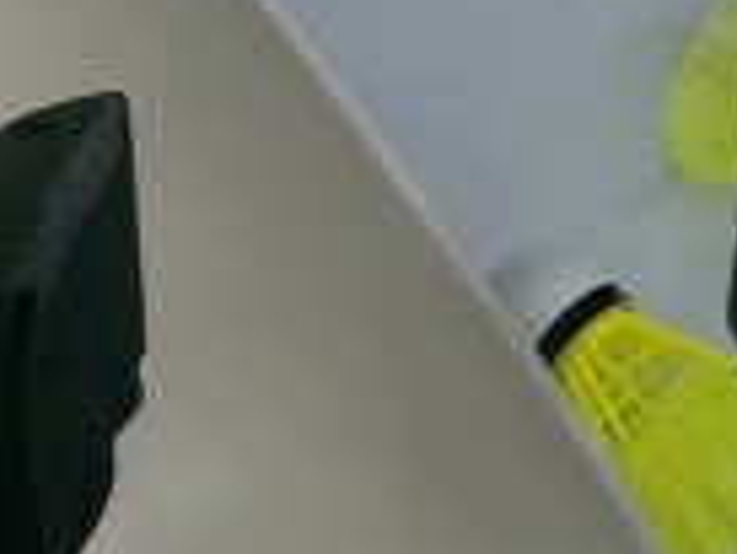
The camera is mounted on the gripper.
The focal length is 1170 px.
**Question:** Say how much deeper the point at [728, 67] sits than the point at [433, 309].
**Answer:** 0.176 m, approximately.

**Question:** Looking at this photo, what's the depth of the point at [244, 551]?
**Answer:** It's roughly 0.253 m from the lens.

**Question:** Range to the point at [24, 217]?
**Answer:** Around 0.085 m.

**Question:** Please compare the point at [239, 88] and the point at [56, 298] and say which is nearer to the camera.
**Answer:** Closer: the point at [56, 298]

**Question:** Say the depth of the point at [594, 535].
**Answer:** I'd say 0.129 m.

